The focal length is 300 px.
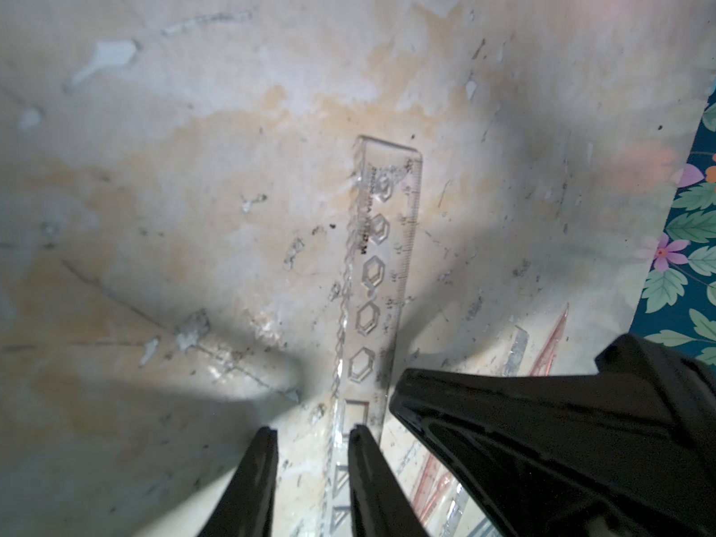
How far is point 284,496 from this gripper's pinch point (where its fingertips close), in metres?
0.035

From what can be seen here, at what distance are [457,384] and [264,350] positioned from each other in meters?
0.068

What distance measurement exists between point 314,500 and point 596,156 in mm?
290

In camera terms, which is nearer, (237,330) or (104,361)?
(104,361)

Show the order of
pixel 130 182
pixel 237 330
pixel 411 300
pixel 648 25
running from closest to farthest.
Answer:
pixel 130 182 → pixel 237 330 → pixel 411 300 → pixel 648 25

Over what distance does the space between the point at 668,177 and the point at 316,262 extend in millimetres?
604

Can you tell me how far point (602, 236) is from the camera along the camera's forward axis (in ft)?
1.066

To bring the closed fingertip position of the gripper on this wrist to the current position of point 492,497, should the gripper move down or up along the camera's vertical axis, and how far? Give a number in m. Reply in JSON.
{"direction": "down", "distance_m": 0.022}

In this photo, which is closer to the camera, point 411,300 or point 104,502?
point 104,502

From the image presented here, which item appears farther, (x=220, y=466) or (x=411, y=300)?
(x=411, y=300)

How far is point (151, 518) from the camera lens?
0.075 m

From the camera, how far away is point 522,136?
168 millimetres

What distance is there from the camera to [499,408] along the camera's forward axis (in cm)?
10.2

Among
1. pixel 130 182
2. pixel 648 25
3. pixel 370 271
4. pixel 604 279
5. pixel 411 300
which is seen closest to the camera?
pixel 130 182

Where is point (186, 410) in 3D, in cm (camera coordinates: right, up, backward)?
(-4.7, -3.6, -7.6)

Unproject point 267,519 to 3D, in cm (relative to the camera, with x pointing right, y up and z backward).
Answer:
(-2.4, -6.3, -7.7)

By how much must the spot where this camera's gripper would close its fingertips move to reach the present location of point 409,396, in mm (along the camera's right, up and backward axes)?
(31, 8, -15)

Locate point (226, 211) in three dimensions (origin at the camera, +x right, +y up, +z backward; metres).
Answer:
(-0.034, 0.013, -0.072)

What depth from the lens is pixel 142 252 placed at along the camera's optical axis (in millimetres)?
61

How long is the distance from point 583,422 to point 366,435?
0.218 feet

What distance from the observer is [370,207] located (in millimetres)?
105

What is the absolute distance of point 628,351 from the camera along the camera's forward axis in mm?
127

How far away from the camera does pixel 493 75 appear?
0.452 feet

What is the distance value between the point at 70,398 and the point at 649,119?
46.3 centimetres

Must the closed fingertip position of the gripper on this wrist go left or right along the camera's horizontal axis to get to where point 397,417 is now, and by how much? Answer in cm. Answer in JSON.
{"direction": "right", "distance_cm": 2.8}

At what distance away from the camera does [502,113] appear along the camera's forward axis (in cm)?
14.9

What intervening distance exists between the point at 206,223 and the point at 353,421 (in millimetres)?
96
